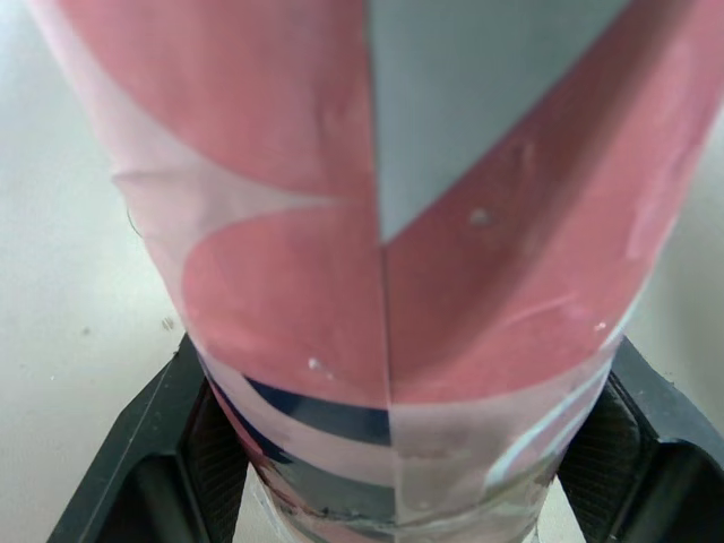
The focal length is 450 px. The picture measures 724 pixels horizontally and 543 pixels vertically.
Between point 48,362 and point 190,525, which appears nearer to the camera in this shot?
point 190,525

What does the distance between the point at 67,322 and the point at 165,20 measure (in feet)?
0.380

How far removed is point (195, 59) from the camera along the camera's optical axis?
44 mm

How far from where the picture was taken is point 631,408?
0.201ft

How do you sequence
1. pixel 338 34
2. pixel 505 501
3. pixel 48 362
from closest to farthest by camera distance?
pixel 338 34
pixel 505 501
pixel 48 362

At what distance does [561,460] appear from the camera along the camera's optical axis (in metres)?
0.074

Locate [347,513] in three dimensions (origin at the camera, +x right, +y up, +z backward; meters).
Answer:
(-0.002, -0.034, -0.062)

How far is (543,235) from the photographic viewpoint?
1.98 inches

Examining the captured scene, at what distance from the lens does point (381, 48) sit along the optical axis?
41 mm

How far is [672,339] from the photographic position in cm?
11.9

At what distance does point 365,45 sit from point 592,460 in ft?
0.220

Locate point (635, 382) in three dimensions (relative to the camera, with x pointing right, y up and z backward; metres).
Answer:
(0.040, -0.016, -0.064)

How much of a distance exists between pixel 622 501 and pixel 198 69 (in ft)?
0.254

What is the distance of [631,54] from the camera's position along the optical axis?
45 mm

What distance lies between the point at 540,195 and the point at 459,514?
0.045m

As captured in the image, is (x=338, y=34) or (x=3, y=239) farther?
(x=3, y=239)

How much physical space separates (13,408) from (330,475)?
109 mm

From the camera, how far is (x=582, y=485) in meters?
0.071

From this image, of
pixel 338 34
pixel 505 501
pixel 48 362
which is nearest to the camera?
pixel 338 34

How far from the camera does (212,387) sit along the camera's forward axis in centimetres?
6.7

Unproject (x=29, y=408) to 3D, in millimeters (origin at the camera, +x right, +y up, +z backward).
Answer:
(-90, -37, -119)

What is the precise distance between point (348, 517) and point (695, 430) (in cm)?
4.8

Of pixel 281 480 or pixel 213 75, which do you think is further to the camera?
pixel 281 480
